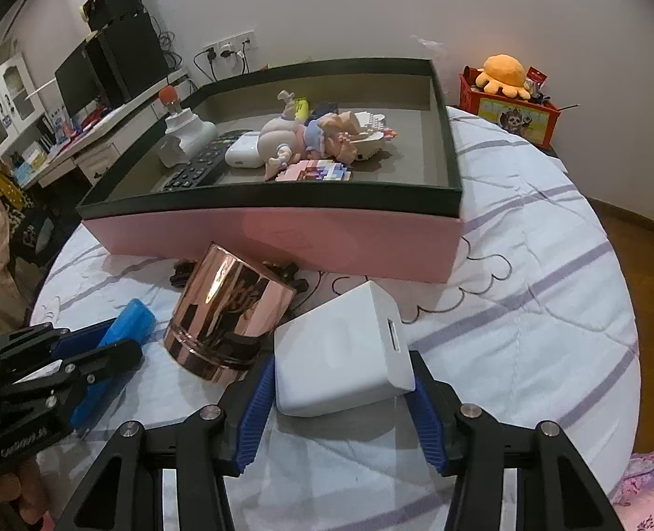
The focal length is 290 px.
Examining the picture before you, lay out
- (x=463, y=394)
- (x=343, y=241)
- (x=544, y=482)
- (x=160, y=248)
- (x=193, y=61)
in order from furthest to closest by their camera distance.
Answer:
(x=193, y=61)
(x=160, y=248)
(x=343, y=241)
(x=463, y=394)
(x=544, y=482)

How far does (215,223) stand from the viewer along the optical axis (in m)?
0.145

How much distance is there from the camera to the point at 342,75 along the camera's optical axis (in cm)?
26.3

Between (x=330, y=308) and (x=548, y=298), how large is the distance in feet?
0.389

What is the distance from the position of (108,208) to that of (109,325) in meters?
0.082

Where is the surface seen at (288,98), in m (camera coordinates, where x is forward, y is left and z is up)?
(0.179, 0.028, 0.119)

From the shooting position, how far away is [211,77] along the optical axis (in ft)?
3.262

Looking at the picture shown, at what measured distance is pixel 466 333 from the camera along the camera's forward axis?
0.397 ft

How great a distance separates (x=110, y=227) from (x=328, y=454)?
21.4cm

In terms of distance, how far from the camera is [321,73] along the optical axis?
266 mm

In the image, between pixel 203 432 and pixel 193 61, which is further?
pixel 193 61

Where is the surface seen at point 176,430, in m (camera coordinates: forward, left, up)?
(0.067, 0.046, -0.049)

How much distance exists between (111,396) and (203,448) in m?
0.131

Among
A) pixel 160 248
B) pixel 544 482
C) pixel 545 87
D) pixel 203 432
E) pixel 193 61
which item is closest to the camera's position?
pixel 544 482

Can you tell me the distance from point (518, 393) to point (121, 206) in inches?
9.84

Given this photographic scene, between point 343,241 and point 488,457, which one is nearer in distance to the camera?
point 488,457

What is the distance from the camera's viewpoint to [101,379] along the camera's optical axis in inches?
4.36

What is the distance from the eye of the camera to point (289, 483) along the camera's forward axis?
0.093 metres

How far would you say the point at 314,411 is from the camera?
97 mm

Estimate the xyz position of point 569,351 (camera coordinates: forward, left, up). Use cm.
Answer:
(10.1, -12.1, -4.1)

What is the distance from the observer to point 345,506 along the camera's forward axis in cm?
8.4

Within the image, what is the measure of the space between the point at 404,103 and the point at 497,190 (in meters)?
0.156

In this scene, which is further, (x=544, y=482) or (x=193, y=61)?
(x=193, y=61)
